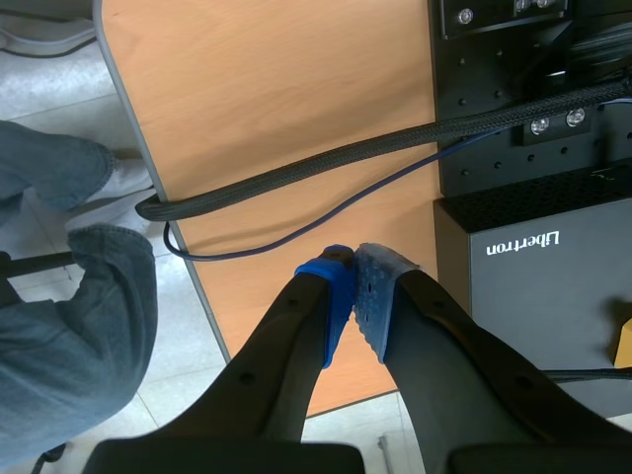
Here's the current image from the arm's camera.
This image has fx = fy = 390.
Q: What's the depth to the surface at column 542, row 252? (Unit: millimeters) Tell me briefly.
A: 300 mm from the camera.
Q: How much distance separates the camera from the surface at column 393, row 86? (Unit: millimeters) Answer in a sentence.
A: It's about 308 mm away.
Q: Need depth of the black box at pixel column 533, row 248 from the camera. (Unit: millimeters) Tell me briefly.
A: 298 mm.
